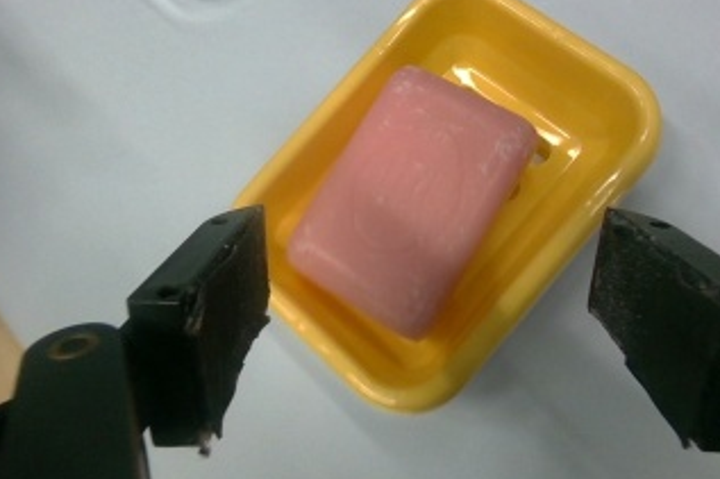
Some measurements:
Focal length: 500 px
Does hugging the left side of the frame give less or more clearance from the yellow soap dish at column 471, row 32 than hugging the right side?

More

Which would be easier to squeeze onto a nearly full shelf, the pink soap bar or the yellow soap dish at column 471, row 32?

The pink soap bar

